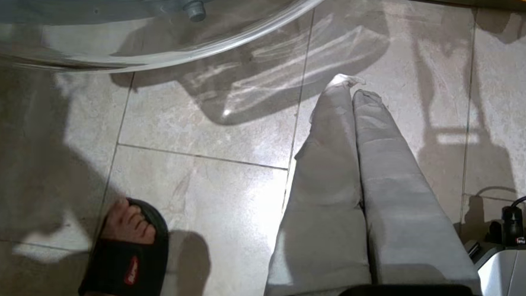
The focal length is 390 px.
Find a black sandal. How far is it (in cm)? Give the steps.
Pixel: (127, 268)
Edges: (95, 243), (166, 265)
Size in pixels = √((166 - 95)² + (265 - 243)²) = 74 px
True size ≈ 12.5 cm
Distance = focal length × true size / size in pixels = 390 × 12.5 / 74 = 65.9 cm
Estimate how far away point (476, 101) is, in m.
0.771
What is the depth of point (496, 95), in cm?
77.4
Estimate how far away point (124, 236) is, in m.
0.671
